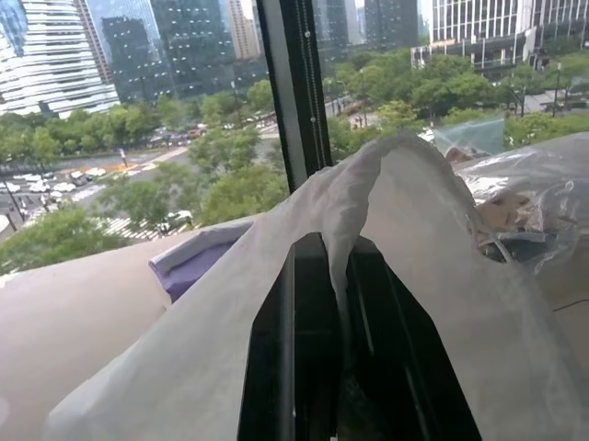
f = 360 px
Q1. Give the depth of the spot at pixel (203, 205) relative to the camera.
A1. 1092 millimetres.

Q2. Would you say the spot at pixel (296, 166) lies more than 2000 millimetres from where the camera is?
A2. No.

Q3. How far is the spot at pixel (491, 163) from the purple pack seen at (199, 262)?
A3. 417 millimetres.

